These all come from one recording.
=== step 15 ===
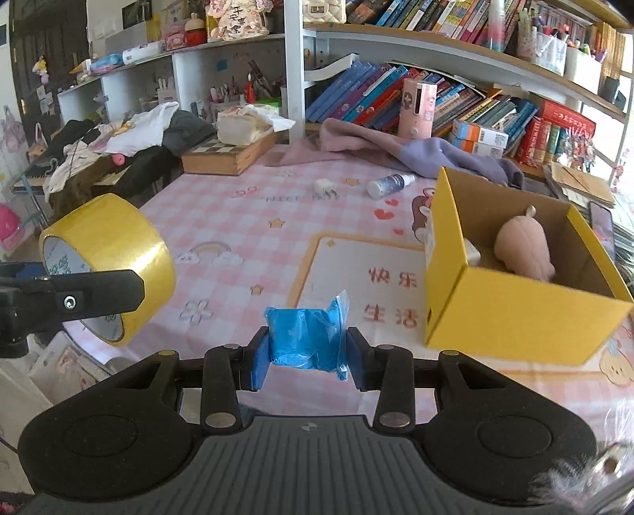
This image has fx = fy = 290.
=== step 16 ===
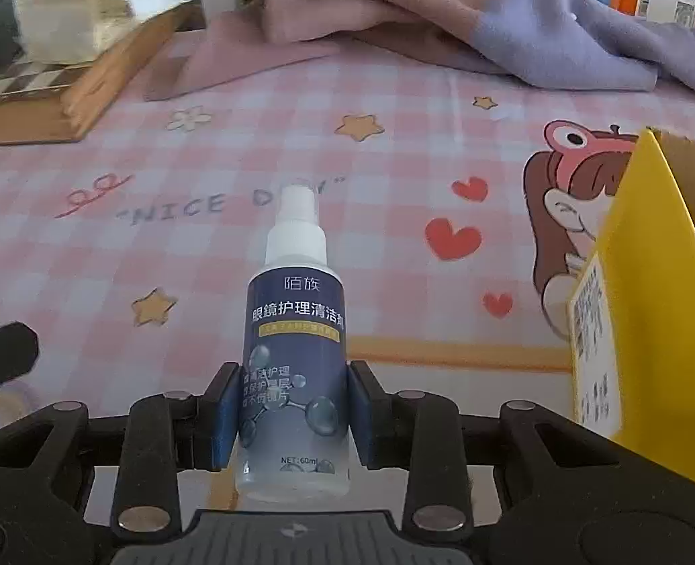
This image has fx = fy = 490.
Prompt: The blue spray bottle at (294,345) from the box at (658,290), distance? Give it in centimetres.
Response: approx. 13.0 cm

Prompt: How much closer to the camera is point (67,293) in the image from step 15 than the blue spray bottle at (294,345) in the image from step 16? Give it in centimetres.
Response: 4.8 cm

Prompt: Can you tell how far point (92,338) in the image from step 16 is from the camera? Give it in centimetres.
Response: approx. 25.7 cm

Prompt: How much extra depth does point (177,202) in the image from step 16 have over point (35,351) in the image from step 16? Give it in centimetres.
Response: approx. 17.6 cm

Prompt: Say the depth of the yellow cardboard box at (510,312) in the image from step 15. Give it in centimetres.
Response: approx. 22.2 cm

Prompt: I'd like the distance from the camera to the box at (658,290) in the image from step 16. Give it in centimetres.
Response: approx. 15.6 cm

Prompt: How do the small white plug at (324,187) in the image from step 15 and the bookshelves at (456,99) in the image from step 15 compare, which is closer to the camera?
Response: the small white plug

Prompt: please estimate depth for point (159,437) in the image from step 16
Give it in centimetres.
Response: approx. 7.5 cm

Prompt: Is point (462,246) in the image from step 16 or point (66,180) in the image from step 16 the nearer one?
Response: point (462,246) in the image from step 16

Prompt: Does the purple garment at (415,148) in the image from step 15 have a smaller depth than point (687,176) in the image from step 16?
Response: nope

